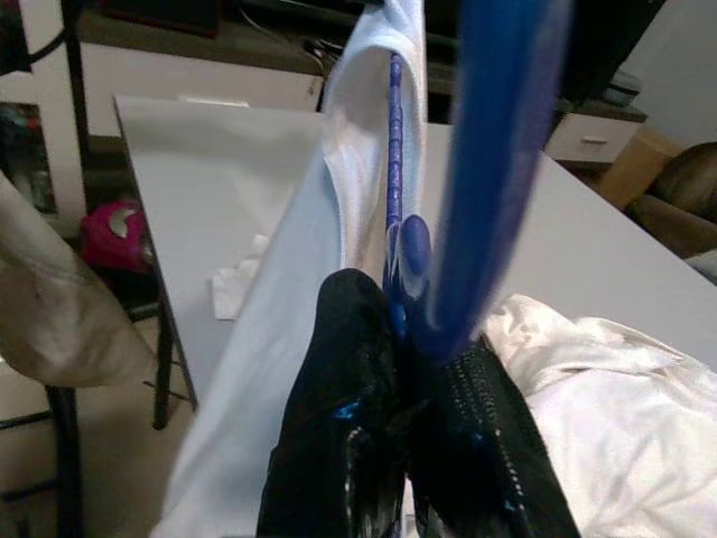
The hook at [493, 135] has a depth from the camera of 0.060 meters.
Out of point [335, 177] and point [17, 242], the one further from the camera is point [17, 242].
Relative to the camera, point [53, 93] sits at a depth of 0.949 meters.
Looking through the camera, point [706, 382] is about 0.393 meters away.
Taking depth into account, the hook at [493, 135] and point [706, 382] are 0.459 meters apart.
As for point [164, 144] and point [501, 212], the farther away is point [164, 144].
